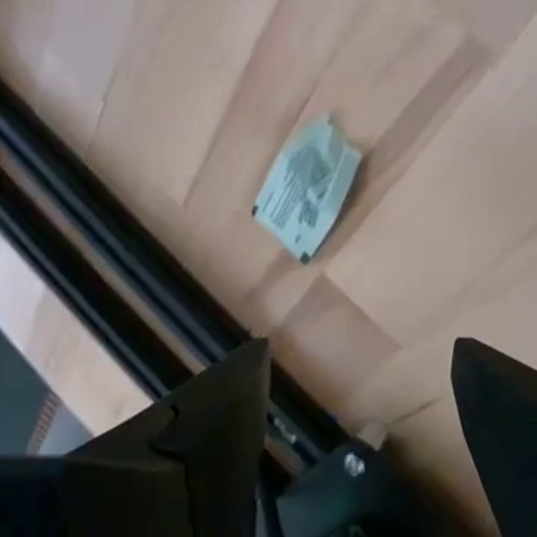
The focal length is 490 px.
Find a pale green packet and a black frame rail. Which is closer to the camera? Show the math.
Pale green packet: at (305, 191), depth ≈ 19.2 cm
Black frame rail: at (3, 126), depth ≈ 25.2 cm
Depths: 19.2 < 25.2
Closer: pale green packet
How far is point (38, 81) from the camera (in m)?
0.26
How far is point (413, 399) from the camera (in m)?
0.21
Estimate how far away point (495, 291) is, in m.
0.18
